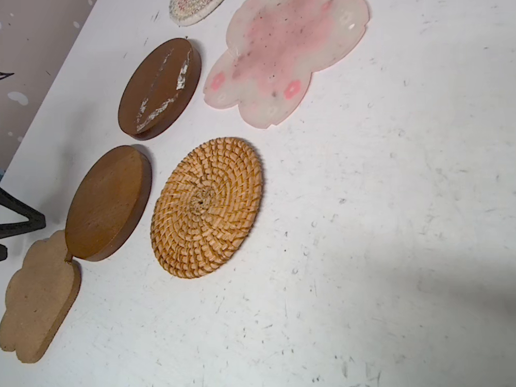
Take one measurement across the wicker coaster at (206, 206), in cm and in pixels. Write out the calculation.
Physical size ≈ 10.7 cm
Opposite edges: (174, 274), (241, 139)
Apparent size = √((241 − 174)² + (274 − 139)²) = 151 px
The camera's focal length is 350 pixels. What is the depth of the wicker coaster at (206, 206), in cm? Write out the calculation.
Distance = focal length × physical size / apparent size = 350 × 10.7 / 151 = 24.8 cm
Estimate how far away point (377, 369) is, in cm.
16.6
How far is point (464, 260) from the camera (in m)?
0.163
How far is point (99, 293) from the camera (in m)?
0.298
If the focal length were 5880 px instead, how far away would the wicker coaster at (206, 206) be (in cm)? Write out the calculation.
Distance = focal length × physical size / apparent size = 5880 × 10.7 / 151 = 416.7 cm
